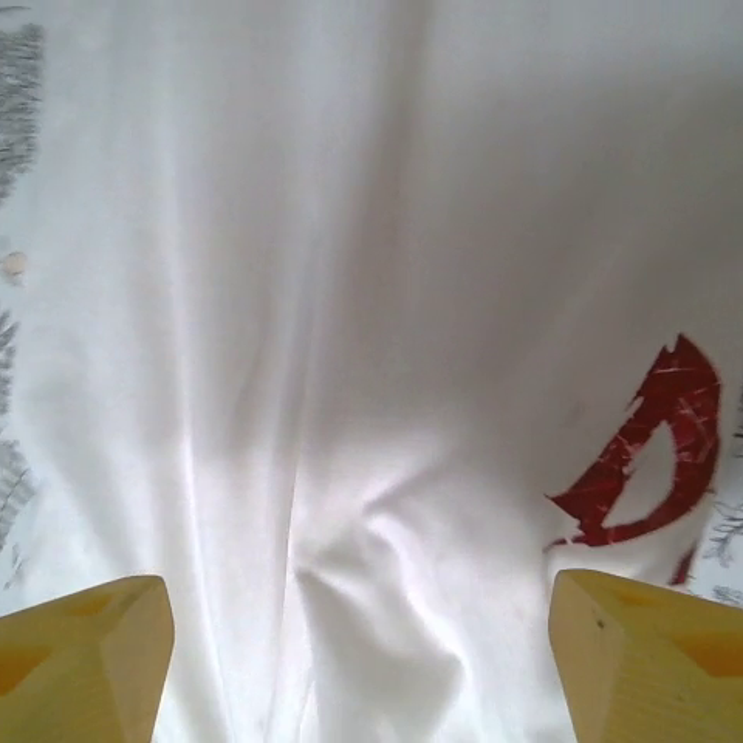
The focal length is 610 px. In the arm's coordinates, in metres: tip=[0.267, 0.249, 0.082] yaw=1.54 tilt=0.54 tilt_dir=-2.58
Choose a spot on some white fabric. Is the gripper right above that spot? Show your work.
White fabric: pixel (372, 256)
Where the gripper would land: (443, 503)
Gap right in the image ~ -0.018 m
Gap up in the image ~ 0.066 m
Image right, in the arm's axes = (cos(yaw), sin(yaw)) = (cos(1.54), sin(1.54)) = (0.031, 1.000)
Image up, in the arm's axes = (-sin(yaw), cos(yaw)) = (-1.000, 0.031)
Move = gap right * image right + gap up * image up = -0.018 * (0.031, 1.000) + 0.066 * (-1.000, 0.031) = (-0.067, -0.016) m
Target = tip + move = (0.267, 0.249) + (-0.067, -0.016) = (0.200, 0.233) m
Distance to move = sqrt((-0.067)**2 + (-0.016)**2) = 0.069 m
Lined up (within 0.02 m)? 0.069 >= 0.02, so no
